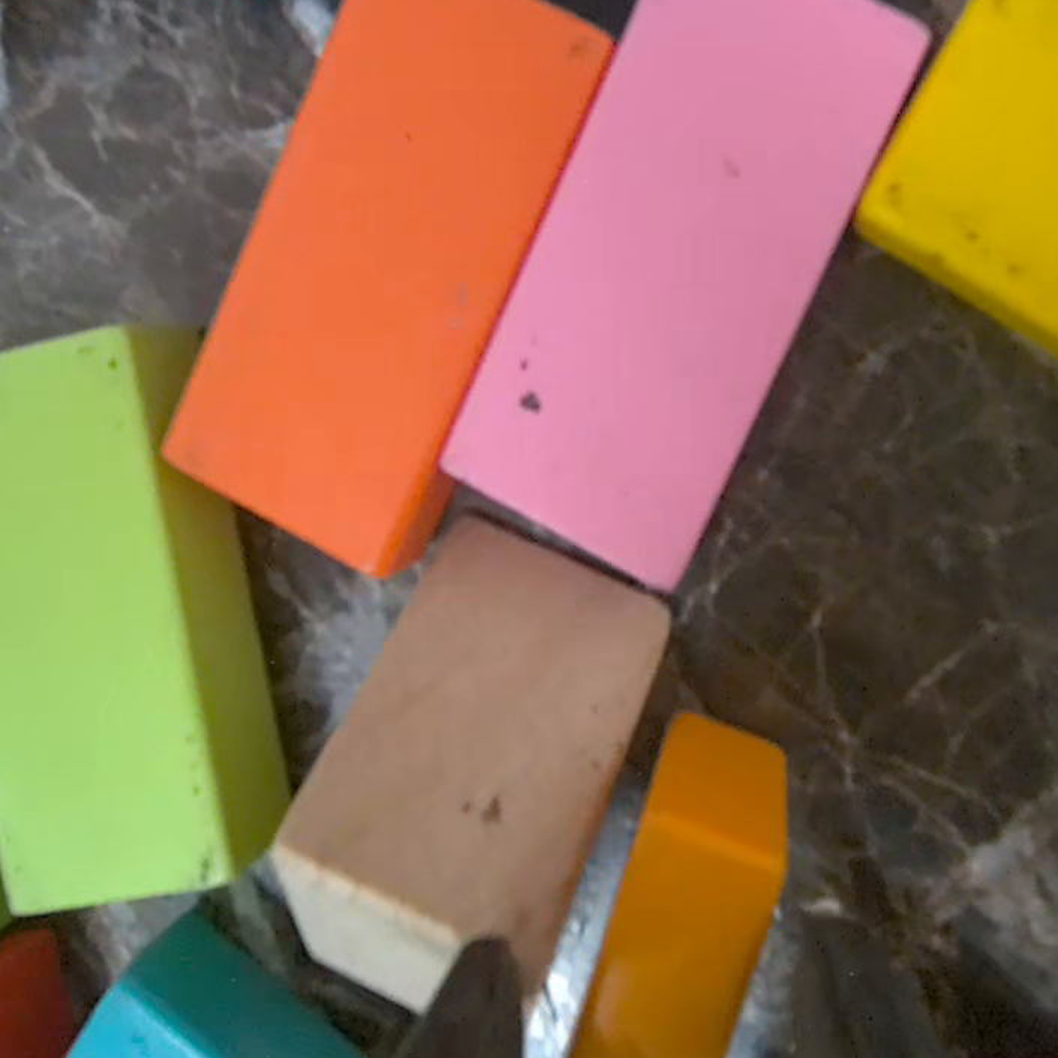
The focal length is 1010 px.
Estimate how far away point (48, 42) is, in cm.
12.9
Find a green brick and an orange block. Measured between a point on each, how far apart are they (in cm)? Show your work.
Green brick: at (96, 591), depth ≈ 11.5 cm
Orange block: at (456, 80), depth ≈ 10.7 cm
Offset across the image ≈ 6.7 cm
Depth offset = 11.5 - 10.7 = 0.8 cm
Distance = sqrt(offset across the image^2 + depth offset^2) = sqrt(6.7^2 + 0.8^2) = 6.7 cm
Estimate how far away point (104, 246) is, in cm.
12.9
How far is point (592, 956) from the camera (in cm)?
12.4
